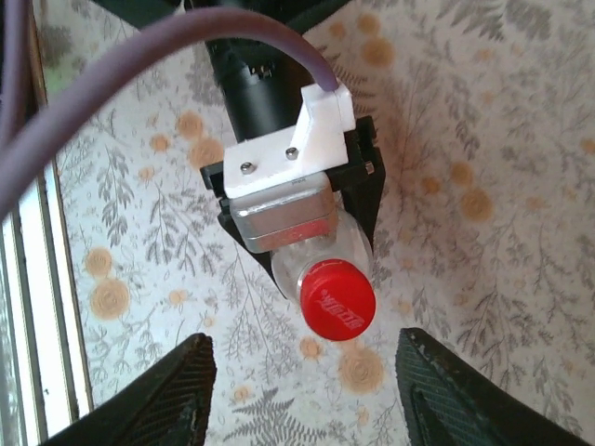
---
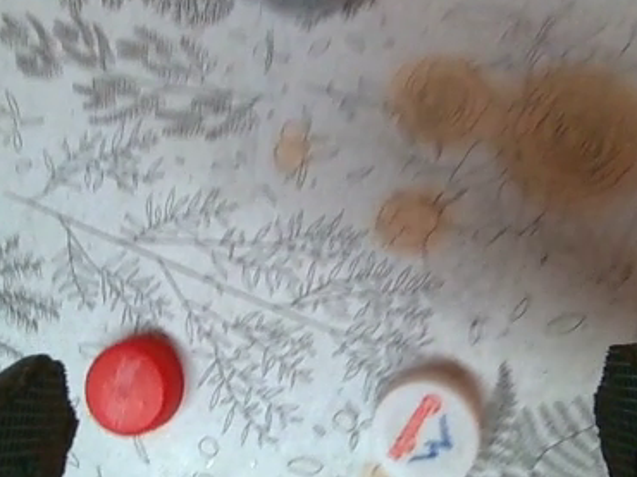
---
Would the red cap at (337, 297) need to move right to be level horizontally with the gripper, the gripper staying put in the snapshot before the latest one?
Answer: no
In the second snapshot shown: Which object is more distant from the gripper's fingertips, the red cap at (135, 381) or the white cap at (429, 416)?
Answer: red cap
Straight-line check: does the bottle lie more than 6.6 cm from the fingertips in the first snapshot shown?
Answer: no
